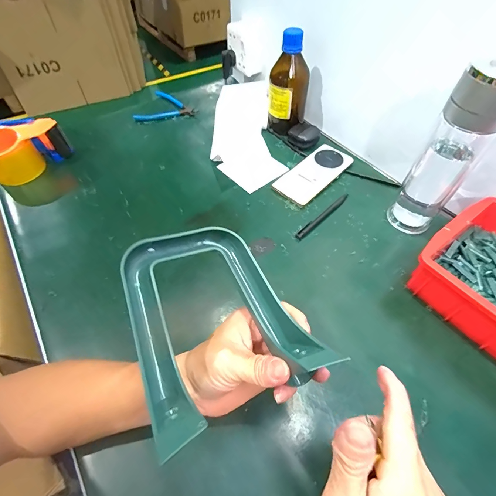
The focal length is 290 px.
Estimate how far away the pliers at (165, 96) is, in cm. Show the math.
Opposite edges: (132, 117), (193, 109)
Physical span across the view ≈ 14.9 cm
Apparent span = √((193 - 132)² + (117 - 109)²) = 62 px
Distance from the camera = focal length × physical span / apparent span = 290 × 14.9 / 62 = 69.7 cm
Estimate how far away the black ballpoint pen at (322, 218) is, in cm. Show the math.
Opposite edges: (296, 238), (347, 195)
Physical span across the view ≈ 11.4 cm
Apparent span = √((347 - 296)² + (238 - 195)²) = 67 px
Distance from the camera = focal length × physical span / apparent span = 290 × 11.4 / 67 = 49.3 cm
